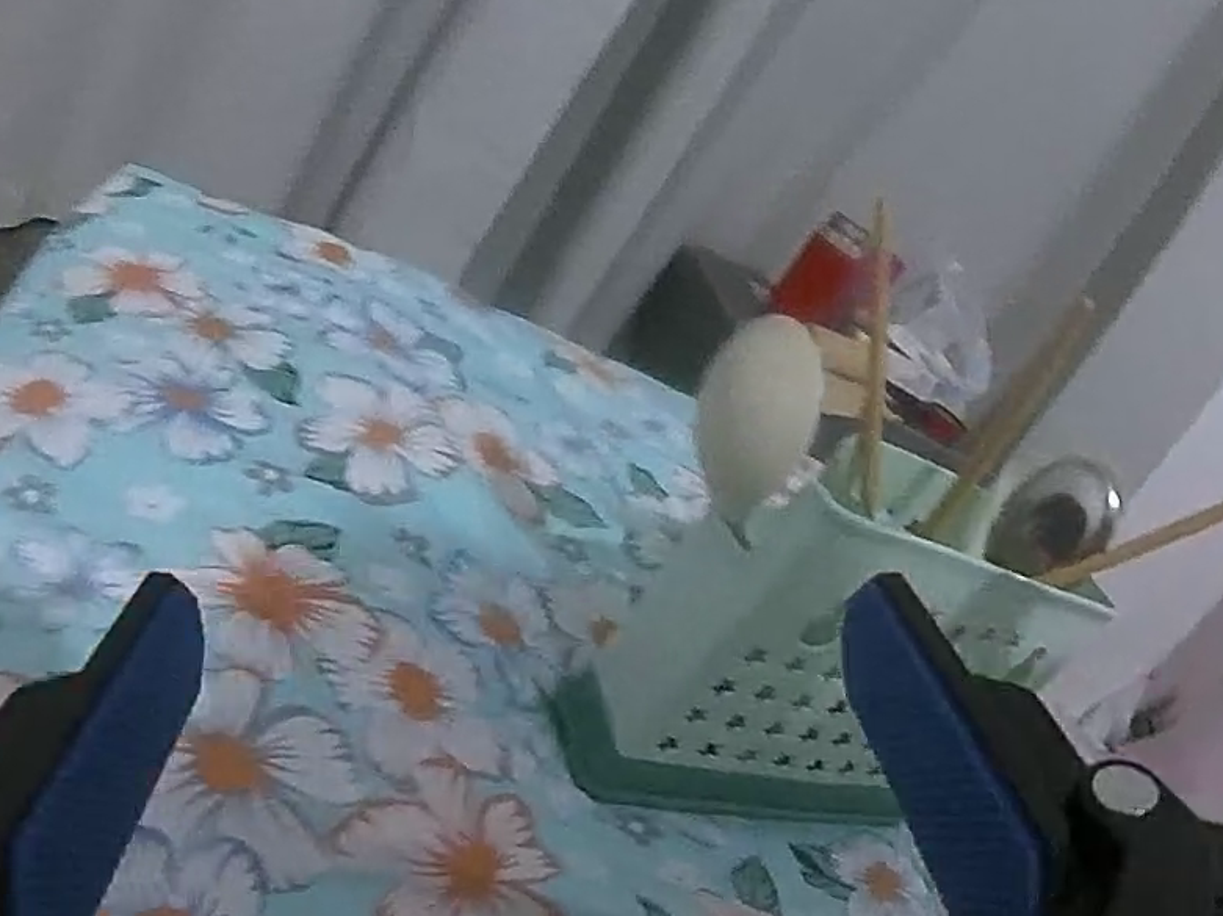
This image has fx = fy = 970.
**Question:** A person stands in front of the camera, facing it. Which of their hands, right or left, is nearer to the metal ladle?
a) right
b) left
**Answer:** b)

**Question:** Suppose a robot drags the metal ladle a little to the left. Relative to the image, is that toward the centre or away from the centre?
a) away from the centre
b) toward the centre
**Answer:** b)

